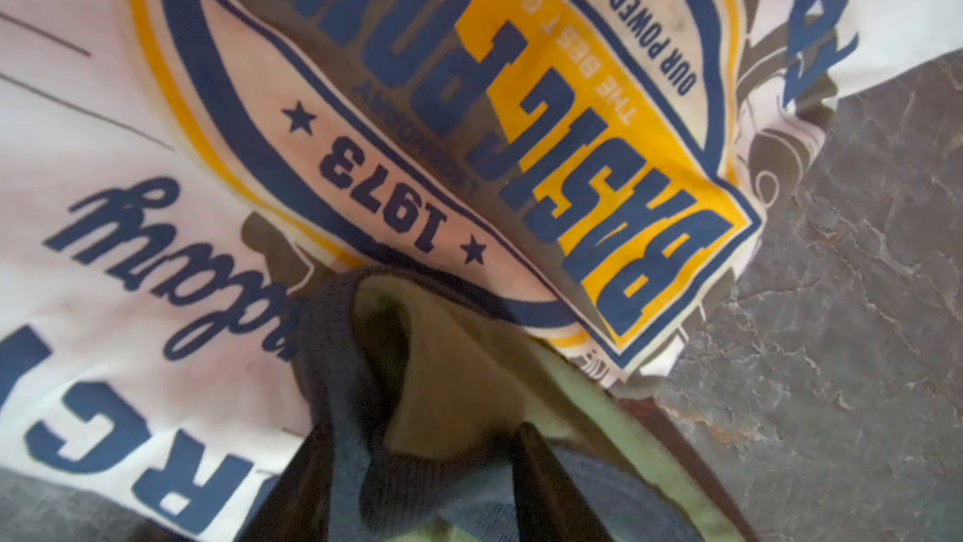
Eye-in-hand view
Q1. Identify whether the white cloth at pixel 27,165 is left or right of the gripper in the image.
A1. left

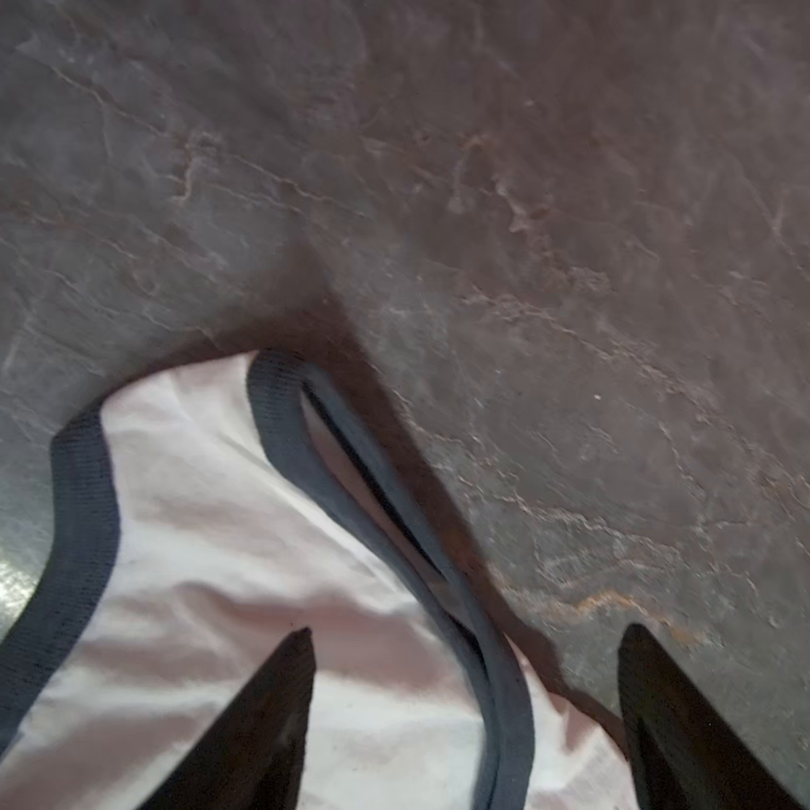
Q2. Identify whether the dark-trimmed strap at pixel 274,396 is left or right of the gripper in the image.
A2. left

